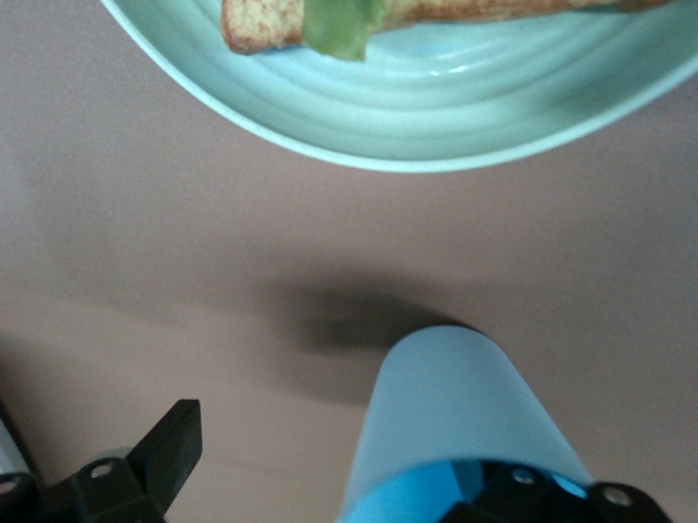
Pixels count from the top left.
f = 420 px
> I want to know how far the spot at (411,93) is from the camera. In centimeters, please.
Roughly 12.9 centimetres
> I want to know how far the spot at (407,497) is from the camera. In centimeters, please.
Roughly 17.0 centimetres
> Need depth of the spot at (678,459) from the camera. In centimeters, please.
Roughly 19.3 centimetres
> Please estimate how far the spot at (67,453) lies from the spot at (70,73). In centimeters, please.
Roughly 26.0 centimetres
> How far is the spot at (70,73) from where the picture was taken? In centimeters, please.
Roughly 15.5 centimetres
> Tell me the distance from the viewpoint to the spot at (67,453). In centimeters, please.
Roughly 29.0 centimetres
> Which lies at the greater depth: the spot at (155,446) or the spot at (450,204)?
The spot at (450,204)
